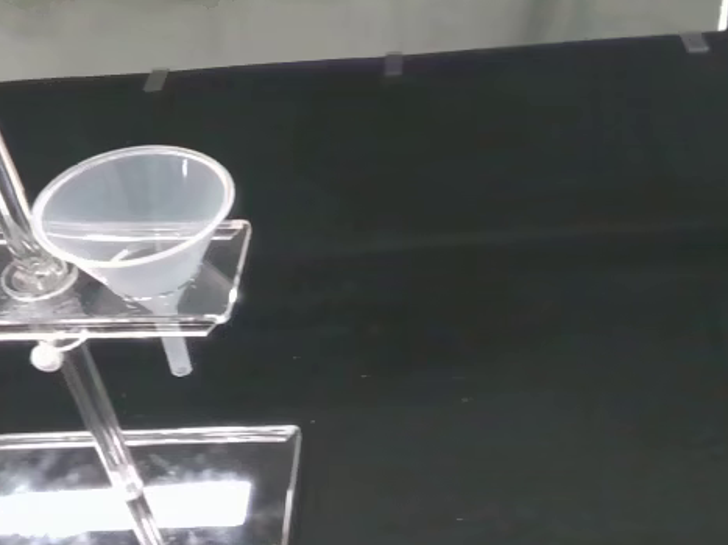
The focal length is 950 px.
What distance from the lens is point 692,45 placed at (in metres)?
0.94

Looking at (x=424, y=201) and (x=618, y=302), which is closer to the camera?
(x=618, y=302)

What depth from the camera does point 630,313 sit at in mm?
659

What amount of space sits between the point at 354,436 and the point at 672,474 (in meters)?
0.19

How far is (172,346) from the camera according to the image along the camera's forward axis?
49.0cm

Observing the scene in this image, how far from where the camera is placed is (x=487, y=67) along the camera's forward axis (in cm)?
95.1

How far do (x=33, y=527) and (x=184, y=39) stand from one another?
0.87 meters

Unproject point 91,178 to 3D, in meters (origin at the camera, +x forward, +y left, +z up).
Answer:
(0.456, 0.129, 0.045)

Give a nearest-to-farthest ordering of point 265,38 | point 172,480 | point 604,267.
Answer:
point 172,480 < point 604,267 < point 265,38

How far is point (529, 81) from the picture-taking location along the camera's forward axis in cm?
92.1

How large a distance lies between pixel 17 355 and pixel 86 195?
27.7cm

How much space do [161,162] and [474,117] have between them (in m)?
0.47

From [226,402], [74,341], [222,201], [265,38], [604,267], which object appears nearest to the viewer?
[222,201]

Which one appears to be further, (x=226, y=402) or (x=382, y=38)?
(x=382, y=38)

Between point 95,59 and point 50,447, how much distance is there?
822 millimetres

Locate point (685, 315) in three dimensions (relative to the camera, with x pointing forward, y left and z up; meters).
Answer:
(0.653, -0.221, -0.030)

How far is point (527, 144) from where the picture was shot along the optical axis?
0.84 meters

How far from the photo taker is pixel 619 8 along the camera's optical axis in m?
1.29

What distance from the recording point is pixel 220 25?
50.66 inches

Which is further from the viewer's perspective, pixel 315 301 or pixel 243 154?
pixel 243 154

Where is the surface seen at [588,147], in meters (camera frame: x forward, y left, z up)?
(0.824, -0.194, 0.109)

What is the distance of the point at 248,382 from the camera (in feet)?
2.12

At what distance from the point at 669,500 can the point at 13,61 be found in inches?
42.93
